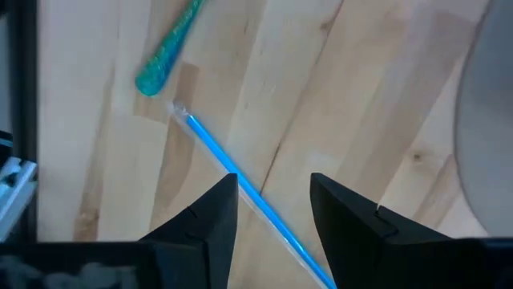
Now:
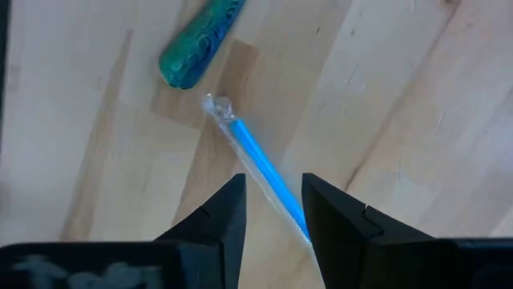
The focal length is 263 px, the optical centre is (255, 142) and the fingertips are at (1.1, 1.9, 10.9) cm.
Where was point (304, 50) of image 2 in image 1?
[229, 67]
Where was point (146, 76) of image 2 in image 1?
[127, 89]
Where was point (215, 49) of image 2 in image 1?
[170, 68]
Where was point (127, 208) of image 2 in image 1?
[123, 183]
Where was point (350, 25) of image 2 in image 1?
[258, 48]
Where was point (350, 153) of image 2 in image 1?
[272, 135]
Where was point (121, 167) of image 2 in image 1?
[117, 152]
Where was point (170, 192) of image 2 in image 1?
[151, 170]
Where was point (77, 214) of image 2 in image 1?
[91, 188]
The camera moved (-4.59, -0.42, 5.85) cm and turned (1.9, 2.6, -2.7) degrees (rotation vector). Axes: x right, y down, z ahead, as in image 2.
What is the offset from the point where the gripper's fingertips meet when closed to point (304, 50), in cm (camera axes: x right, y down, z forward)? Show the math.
In image 1: (229, 67)
Lens distortion: small
Without the rotation = (229, 67) rotated by (-1.9, -2.6, 2.7) degrees = (221, 75)
Parallax in x = 221 - 304 = -83 px
Pixels from centre = 221 - 255 = -34 px
Depth = (focal length * move right - pixels from centre * move ahead) / parallax = (263 * (-4.59) - (-34) * 5.85) / (-83) = (-1207.17 - (-198.9)) / (-83) = -1008.27 / (-83) = 12.1 cm
Right of the camera = (x - centre x) * depth / focal length = (304 - 255) * 12.1 / 263 = 2.3 cm
Down from the camera = (y - centre y) * depth / focal length = (50 - 142) * 12.1 / 263 = -4.2 cm
From the fingertips = (right, down, depth) - fingertips = (2.3, -4.2, 12.1) - (1.1, 1.9, 10.9) = (1.2, -6.1, 1.2) cm
Between the fingers? no
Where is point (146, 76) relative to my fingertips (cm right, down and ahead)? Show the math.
In image 1: (127, 89)
Lens distortion: small
Without the rotation = (127, 89) rotated by (-1.9, -2.6, 2.7) degrees = (115, 91)
Parallax in x = 115 - 146 = -31 px
Pixels from centre = 115 - 255 = -140 px
Depth = (focal length * move right - pixels from centre * move ahead) / parallax = (263 * (-4.59) - (-140) * 5.85) / (-31) = (-1207.17 - (-819)) / (-31) = -388.17 / (-31) = 12.5 cm
Right of the camera = (x - centre x) * depth / focal length = (146 - 255) * 12.5 / 263 = -5.2 cm
Down from the camera = (y - centre y) * depth / focal length = (76 - 142) * 12.5 / 263 = -3.1 cm
From the fingertips = (right, down, depth) - fingertips = (-5.2, -3.1, 12.5) - (1.1, 1.9, 10.9) = (-6.3, -5.0, 1.6) cm
Between the fingers? no
